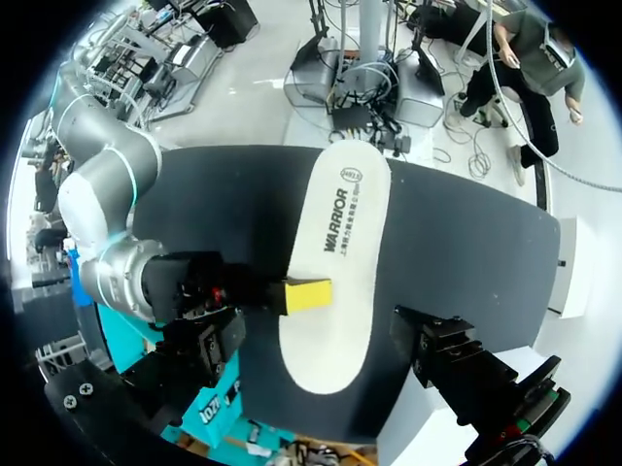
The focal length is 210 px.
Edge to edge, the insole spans 0.070 m.
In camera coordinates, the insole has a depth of 0.164 m.
